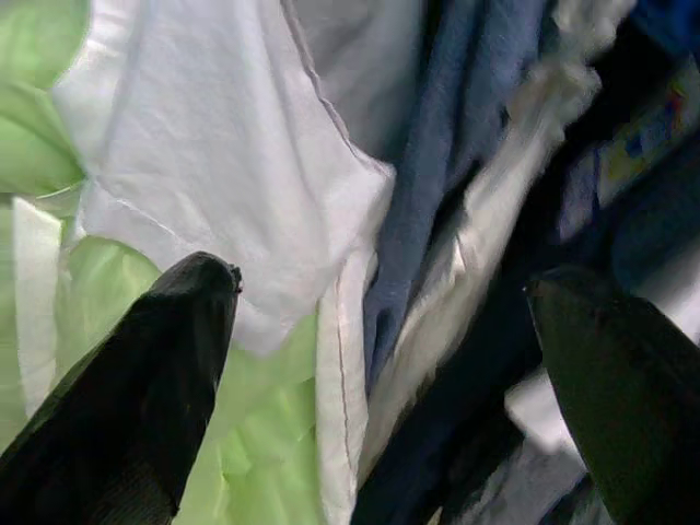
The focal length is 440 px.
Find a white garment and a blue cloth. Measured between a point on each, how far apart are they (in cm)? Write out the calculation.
White garment: pixel (224, 159), depth ≈ 18.7 cm
Blue cloth: pixel (487, 43), depth ≈ 17.7 cm
Offset in the image plane ≈ 11.7 cm
Depth offset = 18.7 - 17.7 = 1.0 cm
Straight-line distance = sqrt(offset in the image plane^2 + depth offset^2) = sqrt(11.7^2 + 1.0^2) = 11.7 cm
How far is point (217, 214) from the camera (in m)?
0.203
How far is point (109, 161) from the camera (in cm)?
19.6
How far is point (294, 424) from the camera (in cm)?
34.8
